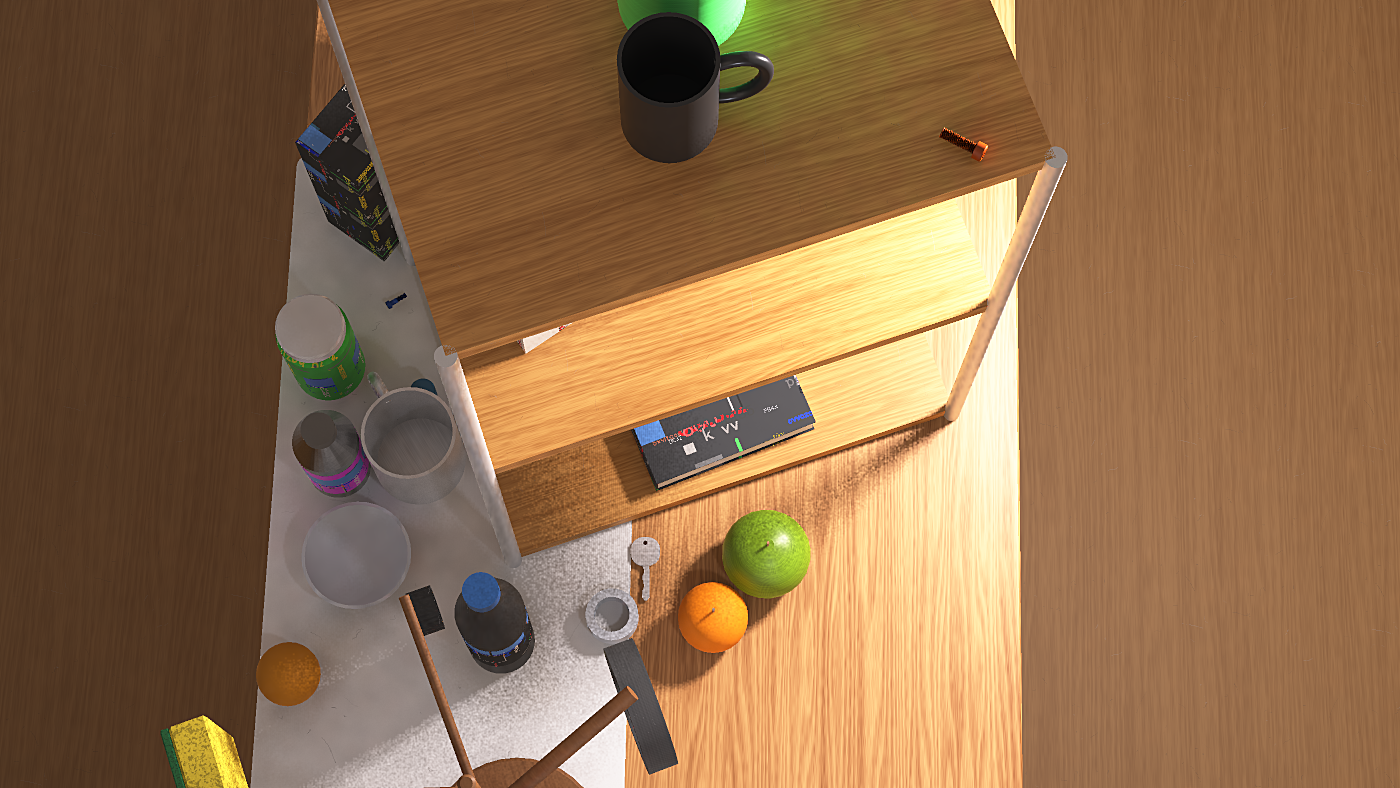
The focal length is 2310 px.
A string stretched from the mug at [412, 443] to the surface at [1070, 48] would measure 1.42 m.
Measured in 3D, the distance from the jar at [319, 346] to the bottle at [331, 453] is 0.10 m.
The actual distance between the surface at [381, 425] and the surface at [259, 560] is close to 0.94 m.
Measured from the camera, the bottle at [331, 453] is 2.03 m away.
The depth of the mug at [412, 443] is 2.14 m.
